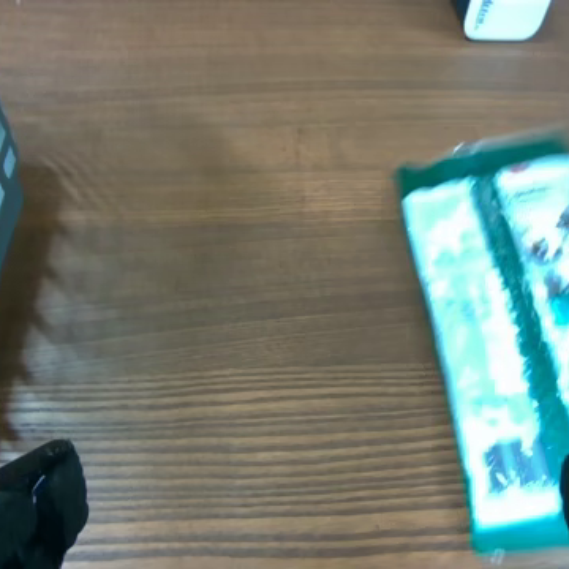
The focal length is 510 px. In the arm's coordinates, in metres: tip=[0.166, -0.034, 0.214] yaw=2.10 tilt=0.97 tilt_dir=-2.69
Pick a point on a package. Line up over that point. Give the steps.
Package: pixel (557, 384)
Going straight down, the gripper lands at: (281, 538)
Gap right in the image ≈ 0.166 m
Gap up in the image ≈ 0.087 m
Image right, in the arm's axes = (cos(yaw), sin(yaw)) = (cos(2.10), sin(2.10)) = (-0.505, 0.863)
Image up, in the arm's axes = (-sin(yaw), cos(yaw)) = (-0.863, -0.505)
Move = gap right * image right + gap up * image up = 0.166 * (-0.505, 0.863) + 0.087 * (-0.863, -0.505) = (-0.159, 0.099) m
Goal = tip + move = (0.166, -0.034) + (-0.159, 0.099) = (0.007, 0.065) m
Length of the move = sqrt((-0.159)^2 + 0.099^2) = 0.187 m
Lined up already (within 0.02 m)? 0.187 >= 0.02, so no
